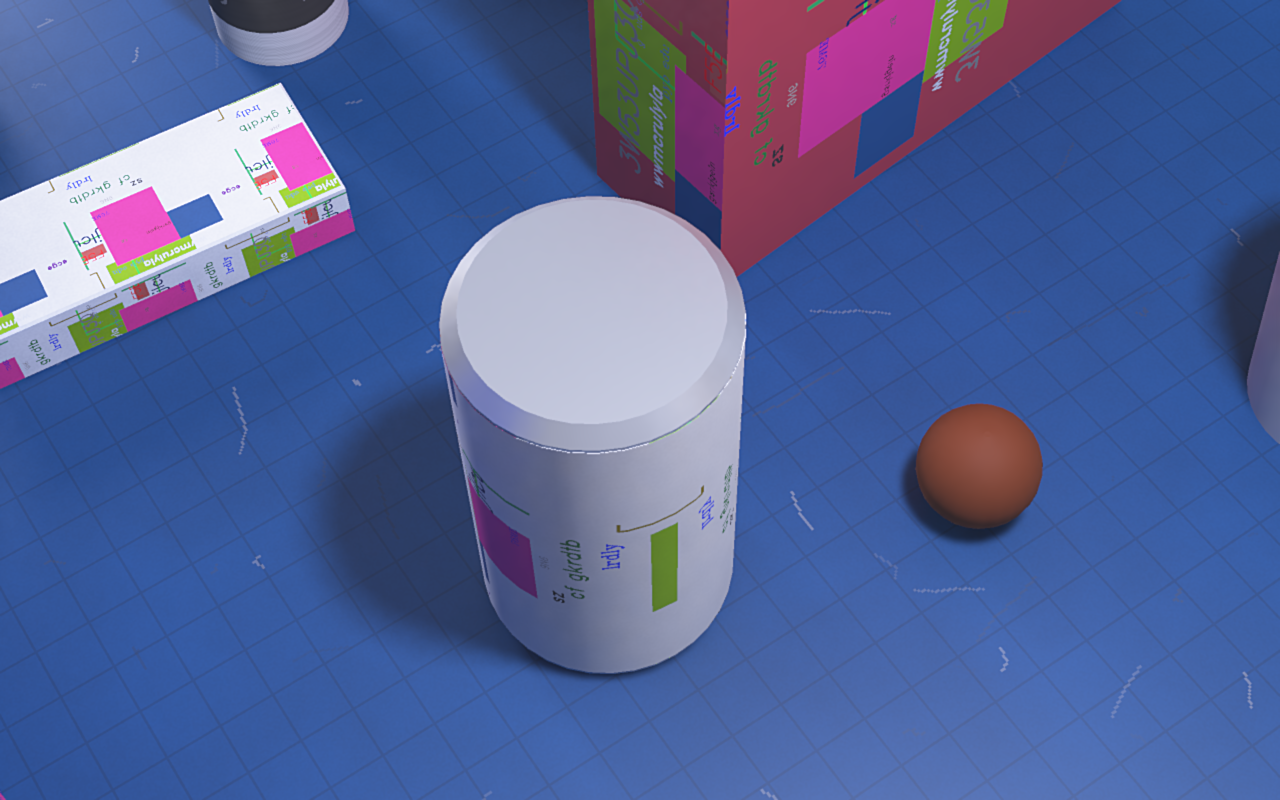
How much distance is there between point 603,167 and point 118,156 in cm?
14.2

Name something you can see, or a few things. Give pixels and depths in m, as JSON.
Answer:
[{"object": "can", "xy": [599, 426], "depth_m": 0.402}]

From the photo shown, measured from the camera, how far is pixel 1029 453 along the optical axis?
504 millimetres

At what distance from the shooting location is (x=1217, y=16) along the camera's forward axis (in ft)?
2.033

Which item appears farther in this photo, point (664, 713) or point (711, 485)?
point (664, 713)

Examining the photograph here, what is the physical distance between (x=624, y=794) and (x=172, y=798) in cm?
11.3

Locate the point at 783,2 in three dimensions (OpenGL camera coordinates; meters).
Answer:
(0.035, 0.098, -0.482)

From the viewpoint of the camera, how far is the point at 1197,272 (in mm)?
568

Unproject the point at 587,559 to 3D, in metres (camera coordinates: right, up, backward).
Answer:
(-0.012, -0.036, -0.445)

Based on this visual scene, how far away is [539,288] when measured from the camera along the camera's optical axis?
1.378 ft

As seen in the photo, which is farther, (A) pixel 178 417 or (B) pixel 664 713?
(A) pixel 178 417

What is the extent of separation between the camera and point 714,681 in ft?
1.651

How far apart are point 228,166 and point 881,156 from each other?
0.629ft

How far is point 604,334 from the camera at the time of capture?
413 millimetres

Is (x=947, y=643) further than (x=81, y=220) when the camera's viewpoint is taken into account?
No

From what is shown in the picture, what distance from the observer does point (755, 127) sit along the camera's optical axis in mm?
515

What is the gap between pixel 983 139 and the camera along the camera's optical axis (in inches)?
23.43

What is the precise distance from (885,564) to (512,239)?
154mm
